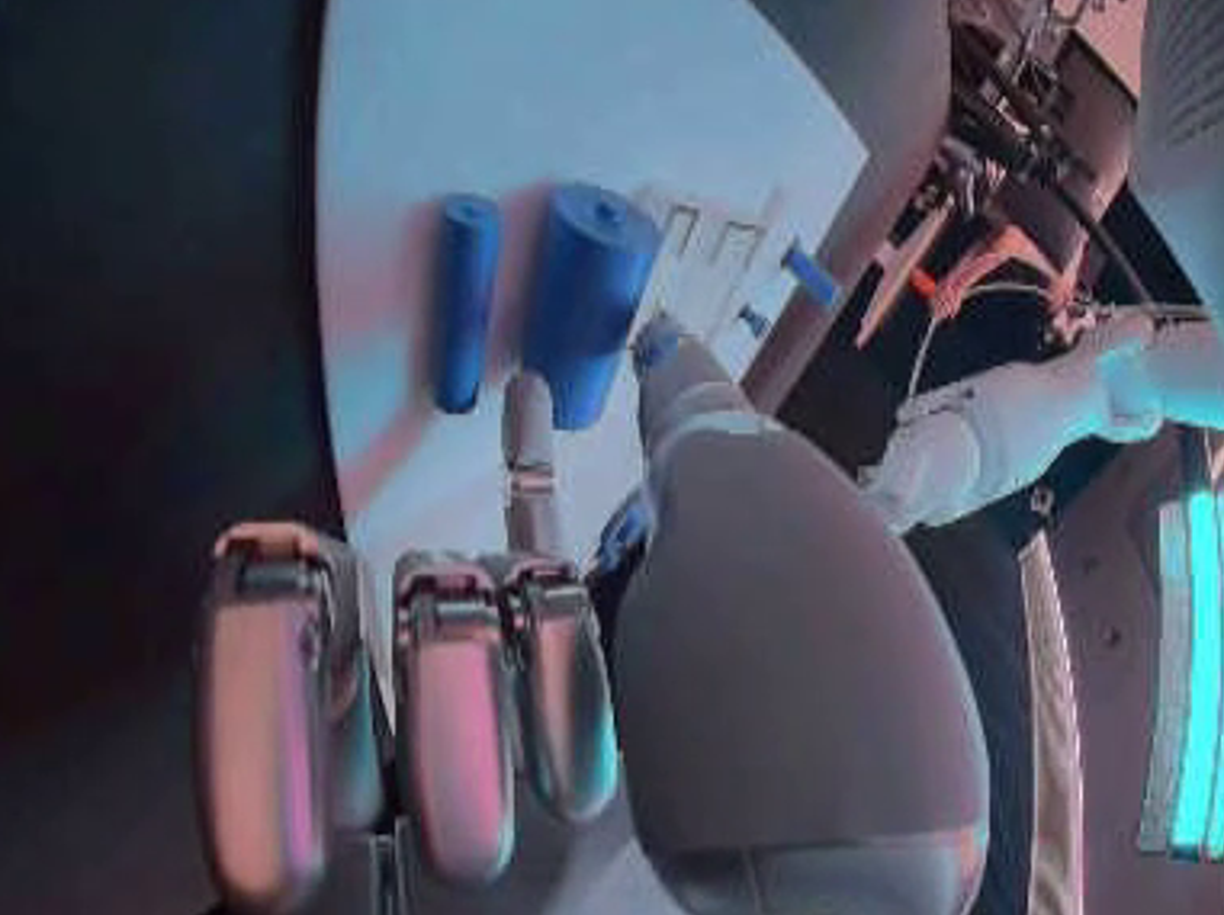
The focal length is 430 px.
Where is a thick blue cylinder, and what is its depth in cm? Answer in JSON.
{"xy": [586, 300], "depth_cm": 11.6}
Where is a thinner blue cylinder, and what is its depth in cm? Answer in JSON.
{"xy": [464, 300], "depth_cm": 9.8}
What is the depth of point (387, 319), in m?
0.10
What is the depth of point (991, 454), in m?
0.35
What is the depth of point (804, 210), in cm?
26.0
